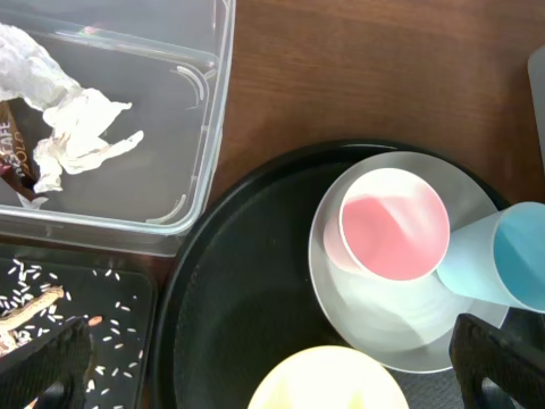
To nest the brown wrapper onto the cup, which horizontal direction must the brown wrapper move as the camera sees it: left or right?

right

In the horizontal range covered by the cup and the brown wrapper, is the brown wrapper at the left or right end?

left

